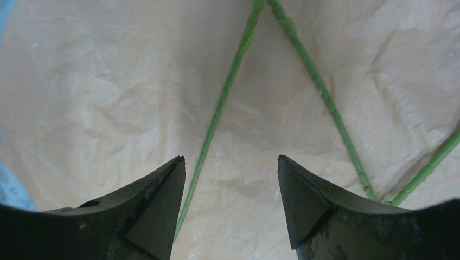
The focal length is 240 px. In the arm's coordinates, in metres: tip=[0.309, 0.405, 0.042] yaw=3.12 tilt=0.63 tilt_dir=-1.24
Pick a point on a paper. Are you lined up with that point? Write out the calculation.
Paper: at (115, 65)
Where the gripper would land, going straight down: (240, 146)
Gap right in the image ≈ -0.092 m
Gap up in the image ≈ 0.059 m
Image right, in the arm's axes = (cos(yaw), sin(yaw)) = (cos(3.12), sin(3.12)) = (-1.000, 0.022)
Image up, in the arm's axes = (-sin(yaw), cos(yaw)) = (-0.022, -1.000)
Move = gap right × image right + gap up × image up = -0.092 × (-1.000, 0.022) + 0.059 × (-0.022, -1.000) = (0.091, -0.061) m
Target = tip + move = (0.309, 0.405) + (0.091, -0.061) = (0.400, 0.344) m
Length of the move = √(0.091² + (-0.061)²) = 0.110 m
Lined up (within 0.02 m)? 0.110 ≥ 0.02, so no
